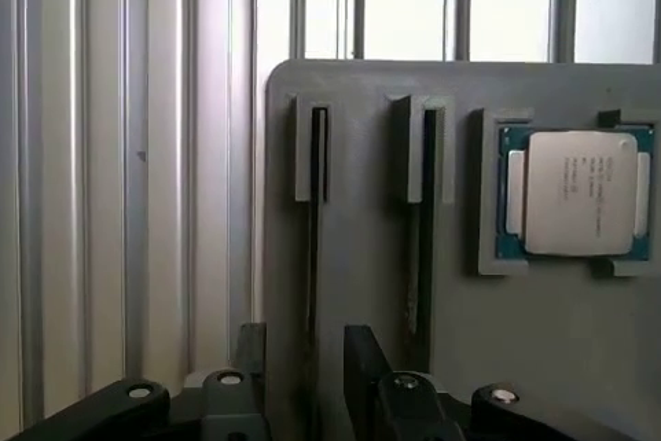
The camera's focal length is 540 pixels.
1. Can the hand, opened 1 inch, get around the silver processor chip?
no
